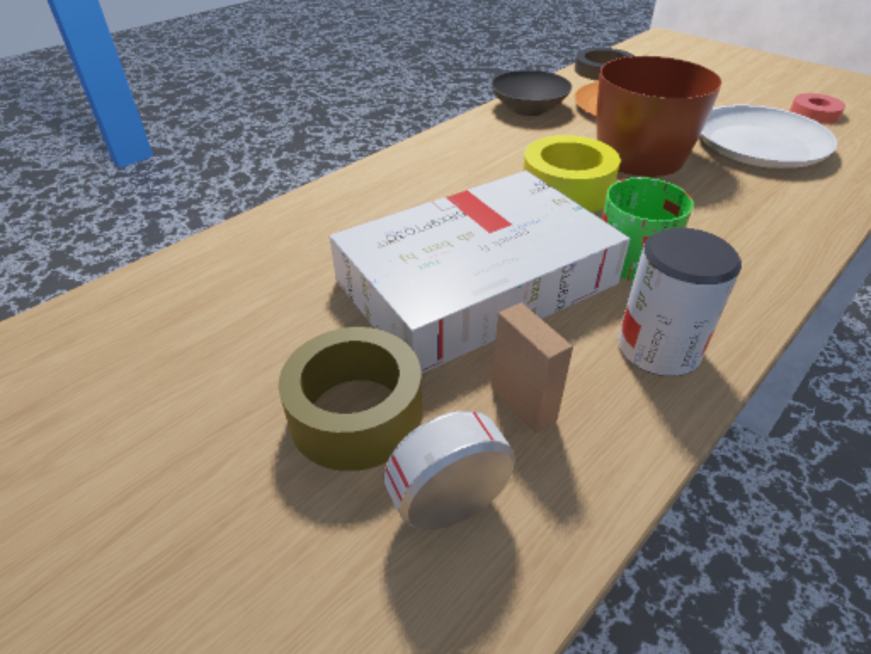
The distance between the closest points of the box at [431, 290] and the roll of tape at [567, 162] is 25 mm.
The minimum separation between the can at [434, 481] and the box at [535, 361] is 49 mm.
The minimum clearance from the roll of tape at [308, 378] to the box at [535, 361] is 62 mm.
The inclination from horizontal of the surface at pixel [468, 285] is 0 deg.
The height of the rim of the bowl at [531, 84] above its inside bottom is 33 mm.
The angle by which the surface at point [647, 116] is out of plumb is 4 deg.
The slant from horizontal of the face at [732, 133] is 1 deg.
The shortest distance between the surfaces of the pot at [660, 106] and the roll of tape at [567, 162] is 25 mm.
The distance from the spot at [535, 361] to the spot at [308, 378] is 180 mm.
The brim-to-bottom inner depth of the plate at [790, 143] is 21 mm.
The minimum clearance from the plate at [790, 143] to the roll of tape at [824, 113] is 46 mm.
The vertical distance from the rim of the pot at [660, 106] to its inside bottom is 103 mm.
